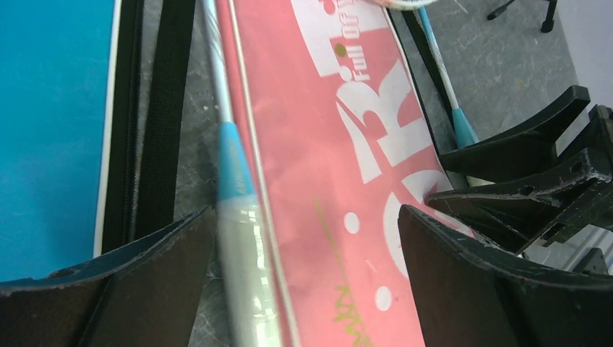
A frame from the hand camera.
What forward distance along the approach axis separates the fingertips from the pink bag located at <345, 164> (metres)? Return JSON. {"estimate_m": 0.079}
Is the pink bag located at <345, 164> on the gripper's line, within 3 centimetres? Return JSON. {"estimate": false}
